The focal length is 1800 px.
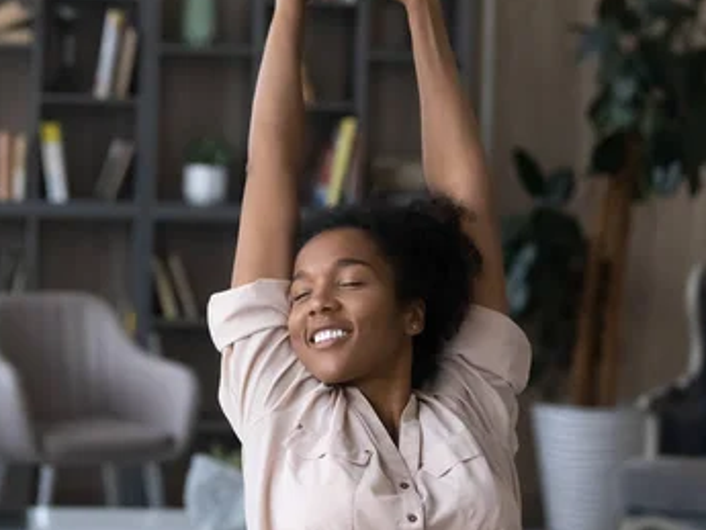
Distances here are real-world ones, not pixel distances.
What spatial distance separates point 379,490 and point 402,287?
11.0 inches

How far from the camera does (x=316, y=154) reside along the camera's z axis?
6.99 m

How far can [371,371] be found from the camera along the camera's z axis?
7.06ft

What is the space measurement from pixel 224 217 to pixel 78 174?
2.25ft

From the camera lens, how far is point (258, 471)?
205 cm

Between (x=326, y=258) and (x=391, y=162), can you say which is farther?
(x=391, y=162)

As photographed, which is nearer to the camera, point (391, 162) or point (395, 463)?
point (395, 463)

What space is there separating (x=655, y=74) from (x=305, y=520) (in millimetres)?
4678

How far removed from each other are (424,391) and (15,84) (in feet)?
16.4

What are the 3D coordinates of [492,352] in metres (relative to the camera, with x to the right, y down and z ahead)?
(0.17, 0.11, 2.21)

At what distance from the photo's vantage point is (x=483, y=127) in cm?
714

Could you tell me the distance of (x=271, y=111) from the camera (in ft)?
7.45

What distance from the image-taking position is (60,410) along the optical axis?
6090 mm

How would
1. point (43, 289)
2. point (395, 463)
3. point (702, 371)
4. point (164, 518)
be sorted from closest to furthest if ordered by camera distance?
point (395, 463), point (164, 518), point (702, 371), point (43, 289)

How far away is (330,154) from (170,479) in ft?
4.61

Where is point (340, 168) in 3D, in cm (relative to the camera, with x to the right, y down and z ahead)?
(-5, -36, 679)

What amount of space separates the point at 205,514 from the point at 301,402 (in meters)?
2.70

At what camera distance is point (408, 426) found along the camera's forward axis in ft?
6.95

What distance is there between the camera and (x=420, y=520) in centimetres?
202

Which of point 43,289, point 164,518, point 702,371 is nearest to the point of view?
point 164,518

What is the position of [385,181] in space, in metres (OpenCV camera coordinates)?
(0.12, -0.32, 6.88)

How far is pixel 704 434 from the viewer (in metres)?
5.78
